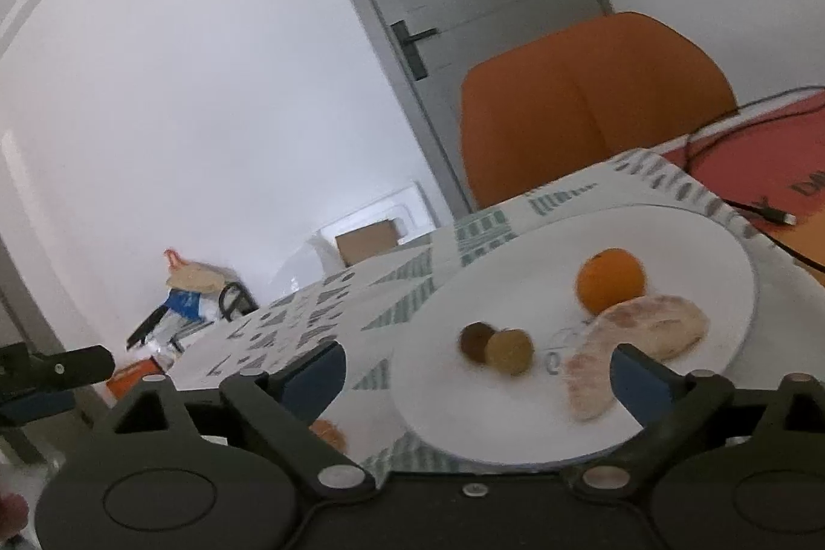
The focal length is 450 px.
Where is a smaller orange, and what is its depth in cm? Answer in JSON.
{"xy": [611, 277], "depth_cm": 24.9}
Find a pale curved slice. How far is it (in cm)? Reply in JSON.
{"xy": [662, 326], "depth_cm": 21.5}
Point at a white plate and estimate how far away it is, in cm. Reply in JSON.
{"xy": [477, 414], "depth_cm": 22.9}
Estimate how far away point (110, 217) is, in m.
1.71
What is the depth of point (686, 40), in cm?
66.5
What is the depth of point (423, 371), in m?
0.26
